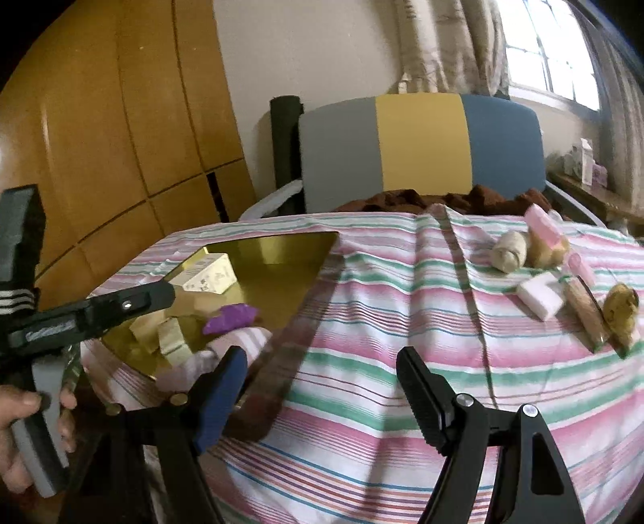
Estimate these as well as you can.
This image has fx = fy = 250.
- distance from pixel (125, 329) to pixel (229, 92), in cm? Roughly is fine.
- ~156 centimeters
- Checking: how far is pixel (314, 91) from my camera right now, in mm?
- ~1058 millimeters
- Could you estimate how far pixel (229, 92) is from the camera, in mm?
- ~1149 millimeters
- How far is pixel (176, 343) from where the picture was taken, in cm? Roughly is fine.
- ~23 centimeters
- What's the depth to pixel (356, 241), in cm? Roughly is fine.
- ~42 centimeters
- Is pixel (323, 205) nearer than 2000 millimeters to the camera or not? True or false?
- true
